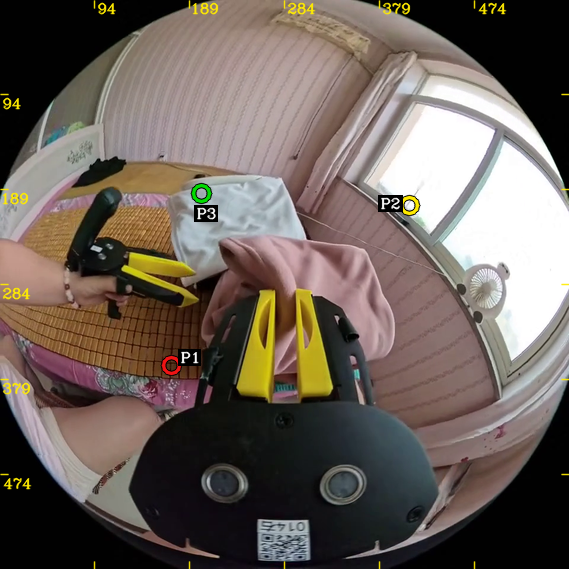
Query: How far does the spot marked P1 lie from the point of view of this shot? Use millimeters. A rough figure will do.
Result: 399
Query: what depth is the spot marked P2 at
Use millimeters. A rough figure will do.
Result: 1215
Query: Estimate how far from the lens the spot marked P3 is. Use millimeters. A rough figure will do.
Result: 439
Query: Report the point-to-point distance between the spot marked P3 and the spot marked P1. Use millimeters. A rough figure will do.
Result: 542
